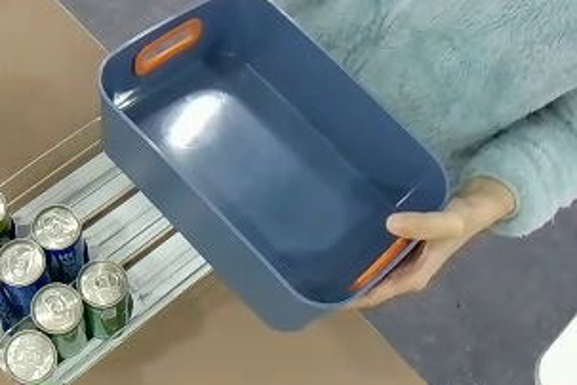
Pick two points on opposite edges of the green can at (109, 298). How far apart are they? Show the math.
Real size ≈ 4.8 cm
Edge pixels: (84, 305), (130, 293)
Apparent size = √((130 - 84)² + (305 - 293)²) = 48 px
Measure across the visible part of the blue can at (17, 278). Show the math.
Real size ≈ 5.0 cm
Edge pixels: (2, 288), (45, 263)
Apparent size = √((45 - 2)² + (288 - 263)²) = 50 px
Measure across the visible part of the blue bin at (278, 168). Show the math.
Real size ≈ 30.0 cm
Edge pixels: (145, 35), (384, 273)
Apparent size = √((384 - 145)² + (273 - 35)²) = 337 px
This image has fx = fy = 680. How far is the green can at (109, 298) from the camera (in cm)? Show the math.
Depth = focal length · real size / apparent size = 680 · 4.8 / 48 = 68.0 cm
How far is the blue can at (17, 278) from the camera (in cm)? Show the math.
Depth = focal length · real size / apparent size = 680 · 5.0 / 50 = 68.0 cm
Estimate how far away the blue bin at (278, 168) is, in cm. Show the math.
Depth = focal length · real size / apparent size = 680 · 30.0 / 337 = 60.5 cm
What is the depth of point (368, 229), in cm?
64.7
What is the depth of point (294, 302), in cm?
52.6
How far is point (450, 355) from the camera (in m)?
1.803
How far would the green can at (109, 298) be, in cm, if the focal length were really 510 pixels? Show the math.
Depth = focal length · real size / apparent size = 510 · 4.8 / 48 = 51.0 cm
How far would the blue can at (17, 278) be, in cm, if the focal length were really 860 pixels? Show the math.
Depth = focal length · real size / apparent size = 860 · 5.0 / 50 = 86.0 cm
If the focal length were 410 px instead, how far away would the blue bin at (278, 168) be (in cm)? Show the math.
Depth = focal length · real size / apparent size = 410 · 30.0 / 337 = 36.5 cm
